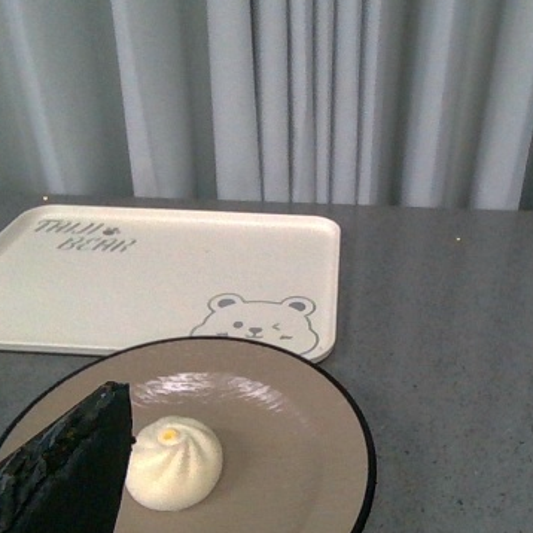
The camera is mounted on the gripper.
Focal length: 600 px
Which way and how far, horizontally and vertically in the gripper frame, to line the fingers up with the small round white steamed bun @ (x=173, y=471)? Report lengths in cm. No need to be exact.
9 centimetres to the left, 19 centimetres down.
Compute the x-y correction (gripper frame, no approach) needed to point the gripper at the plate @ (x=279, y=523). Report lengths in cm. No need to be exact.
3 centimetres to the left, 22 centimetres down.
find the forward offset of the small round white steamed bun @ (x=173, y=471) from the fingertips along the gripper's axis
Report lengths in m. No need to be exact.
About 0.15 metres.
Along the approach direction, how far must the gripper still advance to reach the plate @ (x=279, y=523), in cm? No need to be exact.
About 14 centimetres.
